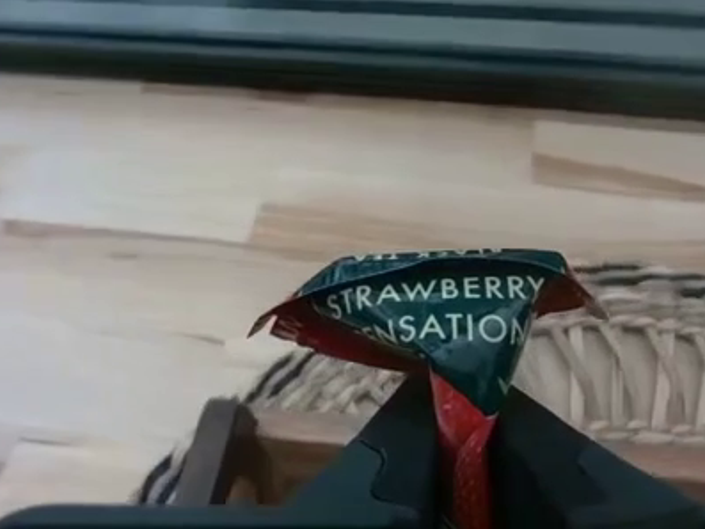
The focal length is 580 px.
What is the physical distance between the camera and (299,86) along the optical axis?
29.4 cm

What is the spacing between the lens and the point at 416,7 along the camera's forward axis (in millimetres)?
1782

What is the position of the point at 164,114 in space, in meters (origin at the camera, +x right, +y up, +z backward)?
(-0.092, 0.074, -0.296)

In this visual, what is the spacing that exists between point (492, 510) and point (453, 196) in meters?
0.180

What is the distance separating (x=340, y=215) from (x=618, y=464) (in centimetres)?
19.2

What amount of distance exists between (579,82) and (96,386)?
24.1 cm

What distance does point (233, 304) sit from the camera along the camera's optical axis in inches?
8.99

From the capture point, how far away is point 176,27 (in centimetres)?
31.2

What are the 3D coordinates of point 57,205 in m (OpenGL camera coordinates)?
(-0.131, 0.026, -0.269)

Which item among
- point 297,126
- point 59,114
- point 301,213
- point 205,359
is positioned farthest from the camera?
point 59,114

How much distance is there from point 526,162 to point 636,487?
0.212 meters

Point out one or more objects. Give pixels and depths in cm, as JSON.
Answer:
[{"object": "red tea sachet", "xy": [439, 311], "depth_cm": 8.6}]

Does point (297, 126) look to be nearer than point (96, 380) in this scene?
No

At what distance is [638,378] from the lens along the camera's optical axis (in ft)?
0.609

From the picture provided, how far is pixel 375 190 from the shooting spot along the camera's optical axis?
254 mm

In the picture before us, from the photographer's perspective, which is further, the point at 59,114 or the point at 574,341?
the point at 59,114

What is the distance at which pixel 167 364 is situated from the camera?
217 millimetres

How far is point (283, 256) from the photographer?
0.239m
